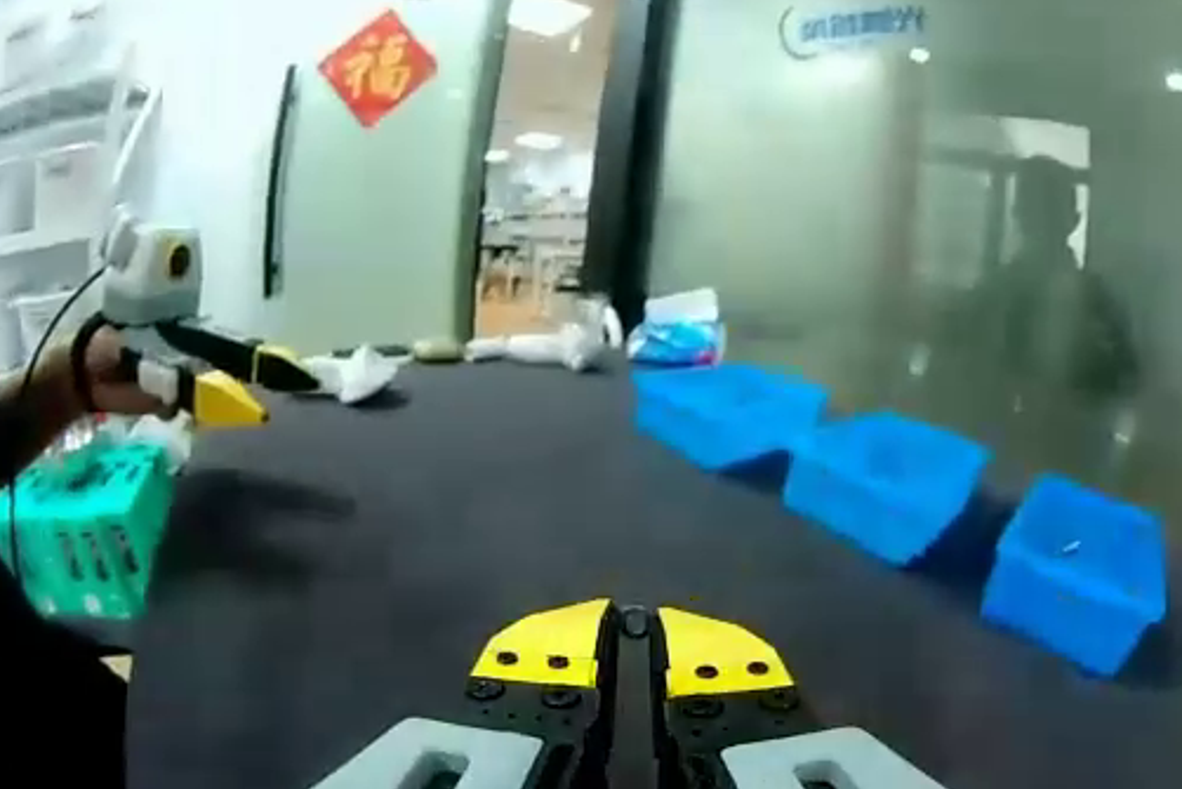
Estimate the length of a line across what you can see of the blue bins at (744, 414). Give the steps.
Physical span: about 18.3 cm
Endpoints: (636, 422), (822, 410)
Apparent span = sqrt((822 - 636)^2 + (422 - 410)^2) = 186 px
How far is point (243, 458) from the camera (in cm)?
30.1
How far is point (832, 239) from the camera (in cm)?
60.6
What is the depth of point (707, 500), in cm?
35.3
